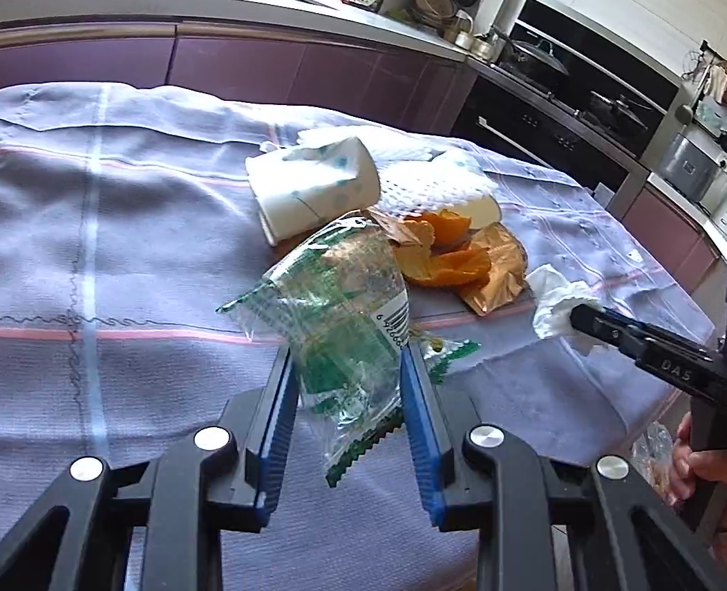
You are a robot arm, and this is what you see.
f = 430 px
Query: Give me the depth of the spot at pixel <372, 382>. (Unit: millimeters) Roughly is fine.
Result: Approx. 121 millimetres.
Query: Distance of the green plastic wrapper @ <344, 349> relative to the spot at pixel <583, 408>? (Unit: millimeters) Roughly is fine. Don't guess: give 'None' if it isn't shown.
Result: Approx. 240 millimetres.
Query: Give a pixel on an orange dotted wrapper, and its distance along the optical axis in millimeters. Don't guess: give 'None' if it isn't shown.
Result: None
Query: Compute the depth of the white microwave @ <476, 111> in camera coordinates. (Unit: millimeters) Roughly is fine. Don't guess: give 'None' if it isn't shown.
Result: None
